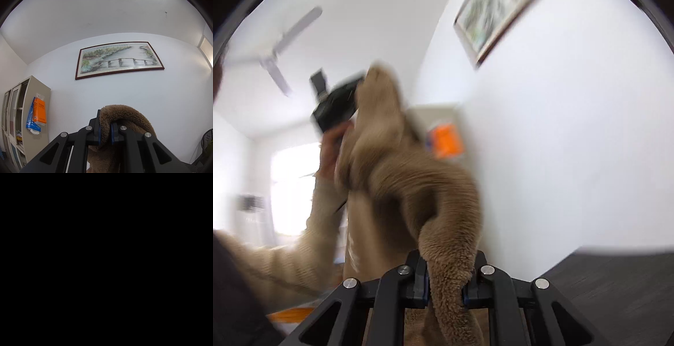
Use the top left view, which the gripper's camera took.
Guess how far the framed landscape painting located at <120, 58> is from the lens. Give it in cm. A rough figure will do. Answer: 100 centimetres from the camera.
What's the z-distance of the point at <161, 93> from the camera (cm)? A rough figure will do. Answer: It's roughly 73 centimetres from the lens.
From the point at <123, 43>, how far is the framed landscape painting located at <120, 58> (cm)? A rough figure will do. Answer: The distance is about 38 centimetres.
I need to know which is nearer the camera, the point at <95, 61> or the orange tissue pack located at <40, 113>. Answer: The orange tissue pack located at <40, 113>, it seems.
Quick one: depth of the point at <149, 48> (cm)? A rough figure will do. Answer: Its depth is about 104 centimetres.
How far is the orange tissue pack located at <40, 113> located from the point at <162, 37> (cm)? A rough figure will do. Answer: 245 centimetres or so.
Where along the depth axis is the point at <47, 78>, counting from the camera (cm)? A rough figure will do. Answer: I'd estimate 110 centimetres.
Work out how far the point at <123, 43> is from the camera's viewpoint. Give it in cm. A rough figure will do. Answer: The point at <123, 43> sits about 115 centimetres away.
